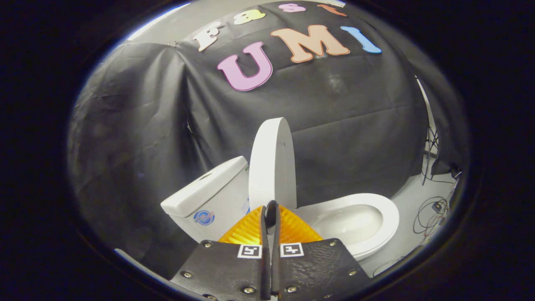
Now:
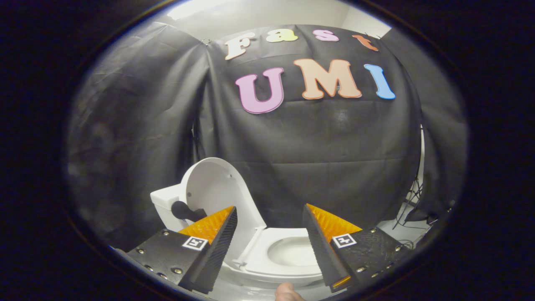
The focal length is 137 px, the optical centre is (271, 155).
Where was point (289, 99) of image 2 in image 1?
[279, 67]
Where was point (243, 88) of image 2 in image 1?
[227, 70]
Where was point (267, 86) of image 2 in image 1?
[252, 61]
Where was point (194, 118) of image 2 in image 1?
[186, 114]
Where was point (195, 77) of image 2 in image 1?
[173, 76]
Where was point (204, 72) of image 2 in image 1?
[181, 68]
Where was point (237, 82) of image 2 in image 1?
[219, 66]
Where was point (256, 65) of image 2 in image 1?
[233, 46]
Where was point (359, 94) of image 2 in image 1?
[347, 51]
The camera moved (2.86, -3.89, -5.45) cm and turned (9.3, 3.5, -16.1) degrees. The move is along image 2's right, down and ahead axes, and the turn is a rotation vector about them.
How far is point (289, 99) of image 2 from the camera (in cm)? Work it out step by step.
Match in image 1: (279, 67)
Lens distortion: too large to triangulate
Estimated depth ≈ 72.0 cm
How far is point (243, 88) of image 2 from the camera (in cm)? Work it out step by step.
Match in image 1: (227, 70)
Lens distortion: too large to triangulate
Estimated depth ≈ 77.9 cm
